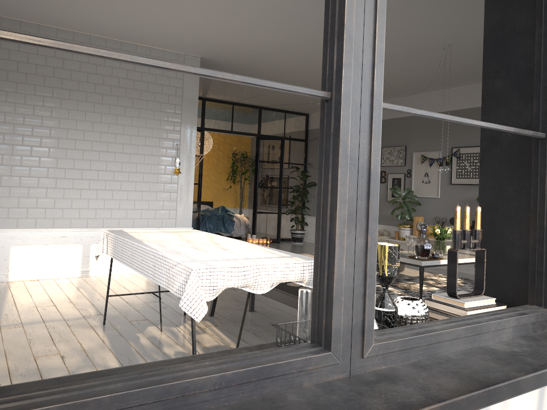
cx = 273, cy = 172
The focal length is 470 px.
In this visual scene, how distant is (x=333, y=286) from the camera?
0.99 meters

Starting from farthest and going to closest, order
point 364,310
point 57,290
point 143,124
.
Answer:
point 143,124 > point 57,290 > point 364,310

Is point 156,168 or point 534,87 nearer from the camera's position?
point 534,87

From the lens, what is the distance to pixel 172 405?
0.80 meters

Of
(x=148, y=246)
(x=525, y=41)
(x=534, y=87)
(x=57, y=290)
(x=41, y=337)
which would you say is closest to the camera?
(x=534, y=87)

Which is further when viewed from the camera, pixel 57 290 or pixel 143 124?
pixel 143 124

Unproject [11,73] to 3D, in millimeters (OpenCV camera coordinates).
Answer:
(-2989, -1127, 5391)

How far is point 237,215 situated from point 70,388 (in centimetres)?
1020

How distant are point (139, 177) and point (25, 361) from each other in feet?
11.0

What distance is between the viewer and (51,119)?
561 centimetres

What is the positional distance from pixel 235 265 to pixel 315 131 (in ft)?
28.5

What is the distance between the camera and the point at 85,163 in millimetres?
5819

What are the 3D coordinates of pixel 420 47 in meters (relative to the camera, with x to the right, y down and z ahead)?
(1.81, -1.53, 5.80)

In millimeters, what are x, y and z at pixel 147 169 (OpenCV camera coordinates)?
(-1666, -43, 6234)

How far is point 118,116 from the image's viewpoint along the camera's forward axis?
238 inches

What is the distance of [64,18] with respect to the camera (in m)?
5.32

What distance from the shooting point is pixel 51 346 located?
3345mm

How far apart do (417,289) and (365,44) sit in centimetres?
536

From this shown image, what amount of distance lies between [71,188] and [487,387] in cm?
557

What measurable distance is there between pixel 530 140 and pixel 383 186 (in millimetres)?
7554

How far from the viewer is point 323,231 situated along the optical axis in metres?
1.02

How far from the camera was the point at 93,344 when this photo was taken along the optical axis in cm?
344
